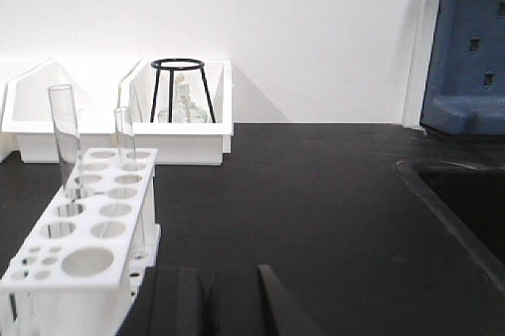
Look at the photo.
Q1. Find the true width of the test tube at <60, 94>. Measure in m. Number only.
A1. 0.017

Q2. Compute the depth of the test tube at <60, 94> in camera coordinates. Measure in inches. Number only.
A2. 13.9

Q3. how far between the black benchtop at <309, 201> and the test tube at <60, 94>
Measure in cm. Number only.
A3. 34.5

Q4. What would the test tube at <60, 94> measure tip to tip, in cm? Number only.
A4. 8.6

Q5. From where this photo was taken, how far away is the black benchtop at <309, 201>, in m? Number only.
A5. 0.593

